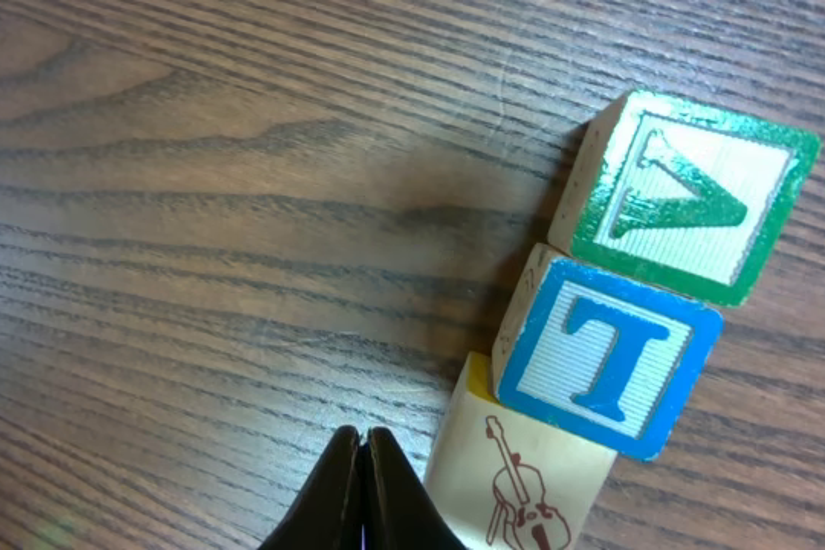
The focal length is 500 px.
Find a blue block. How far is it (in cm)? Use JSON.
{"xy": [604, 353], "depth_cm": 8.6}
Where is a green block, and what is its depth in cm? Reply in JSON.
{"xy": [689, 170], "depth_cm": 7.9}
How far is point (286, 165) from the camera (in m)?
0.128
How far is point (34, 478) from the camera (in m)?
0.162
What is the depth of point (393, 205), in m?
0.122
